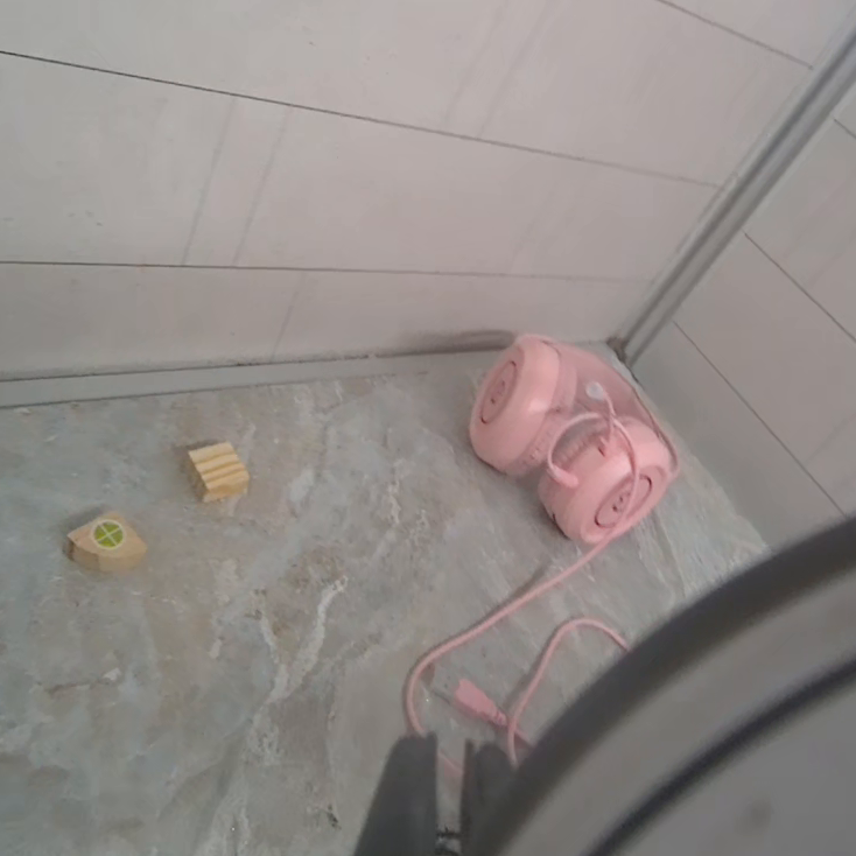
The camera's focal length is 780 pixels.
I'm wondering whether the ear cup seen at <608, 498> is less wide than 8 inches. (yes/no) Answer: yes
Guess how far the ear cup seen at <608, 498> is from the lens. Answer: 57.9 centimetres
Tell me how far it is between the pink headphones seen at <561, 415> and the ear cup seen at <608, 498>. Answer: 6.6 centimetres
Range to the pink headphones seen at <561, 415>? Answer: 58.2 centimetres
